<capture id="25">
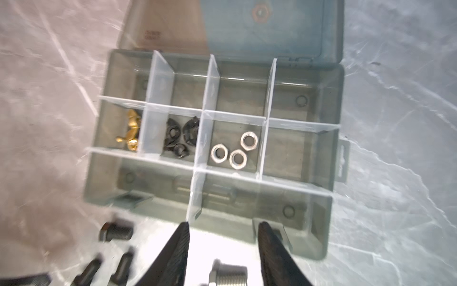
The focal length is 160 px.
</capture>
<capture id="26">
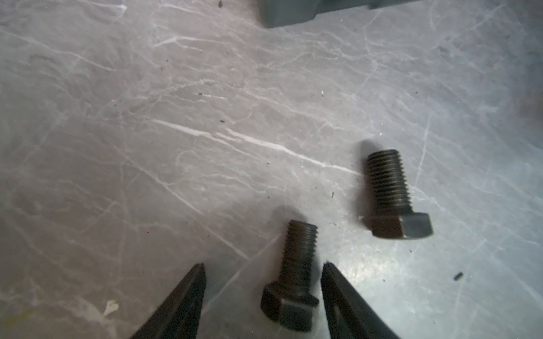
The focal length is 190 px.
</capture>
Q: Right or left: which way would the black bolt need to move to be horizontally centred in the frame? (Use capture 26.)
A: left
